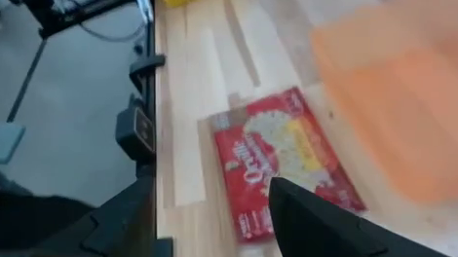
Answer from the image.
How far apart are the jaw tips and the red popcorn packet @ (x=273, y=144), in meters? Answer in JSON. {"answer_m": 0.22}
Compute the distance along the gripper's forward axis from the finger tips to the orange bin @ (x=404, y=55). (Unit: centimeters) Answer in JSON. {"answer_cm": 25}
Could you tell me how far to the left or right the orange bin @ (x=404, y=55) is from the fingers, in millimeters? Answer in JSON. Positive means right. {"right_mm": 230}
